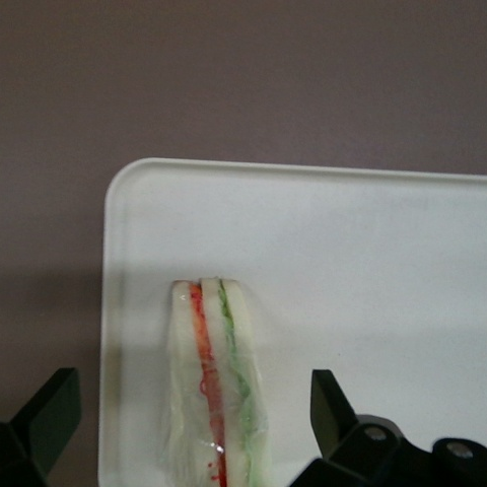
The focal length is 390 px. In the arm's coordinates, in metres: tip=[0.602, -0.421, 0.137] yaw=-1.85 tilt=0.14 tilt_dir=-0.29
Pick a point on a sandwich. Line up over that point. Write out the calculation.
Sandwich: at (213, 396)
Where the gripper would land: (209, 319)
Offset right in the picture ≈ 0.003 m
Offset up in the picture ≈ -0.041 m
Picture right, in the arm's axes = (cos(yaw), sin(yaw)) = (cos(-1.85), sin(-1.85)) = (-0.276, -0.961)
Picture up, in the arm's axes = (-sin(yaw), cos(yaw)) = (0.961, -0.276)
Move = offset right · picture right + offset up · picture up = 0.003 · (-0.276, -0.961) + (-0.041) · (0.961, -0.276) = (-0.040, 0.008) m
Goal = tip + move = (0.602, -0.421) + (-0.040, 0.008) = (0.562, -0.413) m
Distance to move = √((-0.040)² + 0.008²) = 0.041 m
Lined up already (within 0.02 m)? 0.041 ≥ 0.02, so no
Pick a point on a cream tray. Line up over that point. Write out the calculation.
Cream tray: at (388, 264)
Where the gripper would land: (209, 319)
Offset right in the picture ≈ 0.132 m
Offset up in the picture ≈ 0.036 m
Picture right, in the arm's axes = (cos(yaw), sin(yaw)) = (cos(-1.85), sin(-1.85)) = (-0.276, -0.961)
Picture up, in the arm's axes = (-sin(yaw), cos(yaw)) = (0.961, -0.276)
Move = offset right · picture right + offset up · picture up = 0.132 · (-0.276, -0.961) + 0.036 · (0.961, -0.276) = (-0.002, -0.137) m
Goal = tip + move = (0.602, -0.421) + (-0.002, -0.137) = (0.600, -0.558) m
Distance to move = √((-0.002)² + (-0.137)²) = 0.137 m
Lined up already (within 0.02 m)? 0.137 ≥ 0.02, so no
